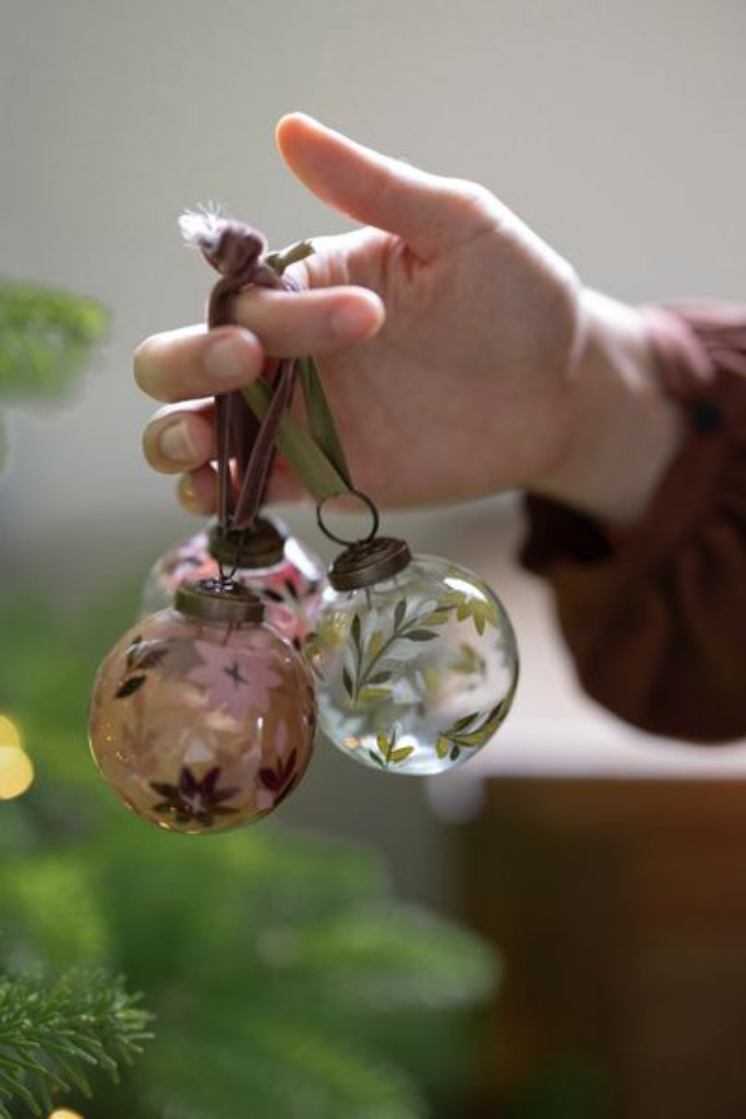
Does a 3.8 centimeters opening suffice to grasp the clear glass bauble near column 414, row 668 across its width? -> No
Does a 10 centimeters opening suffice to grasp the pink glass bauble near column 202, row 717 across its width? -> Yes
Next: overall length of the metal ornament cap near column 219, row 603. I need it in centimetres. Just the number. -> 2.6
